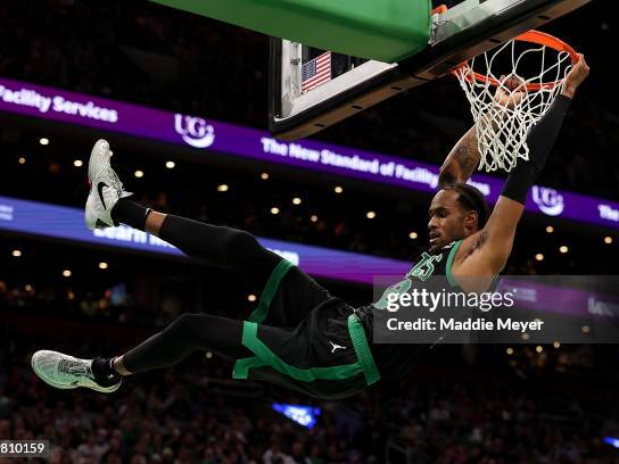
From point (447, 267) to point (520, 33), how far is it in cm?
131

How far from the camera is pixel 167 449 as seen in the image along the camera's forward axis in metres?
13.1

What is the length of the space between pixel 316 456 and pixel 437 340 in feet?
32.4

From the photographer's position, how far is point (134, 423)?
46.0 feet

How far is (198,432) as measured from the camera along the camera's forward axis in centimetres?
1478

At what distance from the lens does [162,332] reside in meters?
5.52

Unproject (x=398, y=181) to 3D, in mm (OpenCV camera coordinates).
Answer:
(1738, -985, 20154)

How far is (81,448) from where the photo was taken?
12.7m

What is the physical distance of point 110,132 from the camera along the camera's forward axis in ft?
58.9

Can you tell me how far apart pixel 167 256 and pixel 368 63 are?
1371cm

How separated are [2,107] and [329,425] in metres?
7.52

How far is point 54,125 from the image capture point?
17458 mm

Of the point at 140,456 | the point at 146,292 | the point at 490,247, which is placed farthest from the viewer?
the point at 146,292

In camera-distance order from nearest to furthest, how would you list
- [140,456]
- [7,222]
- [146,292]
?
[140,456], [7,222], [146,292]

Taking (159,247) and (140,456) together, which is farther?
(159,247)

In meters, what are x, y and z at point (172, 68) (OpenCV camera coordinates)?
(-2.91, -3.47, 22.02)

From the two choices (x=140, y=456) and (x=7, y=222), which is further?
(x=7, y=222)

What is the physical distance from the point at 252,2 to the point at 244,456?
32.1ft

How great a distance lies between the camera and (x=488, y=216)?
5.84 metres

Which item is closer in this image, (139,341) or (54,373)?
(54,373)

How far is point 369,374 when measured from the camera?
5.52 meters

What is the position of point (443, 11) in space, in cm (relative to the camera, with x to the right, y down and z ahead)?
(76, -126, 592)

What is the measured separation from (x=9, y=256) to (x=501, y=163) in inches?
680
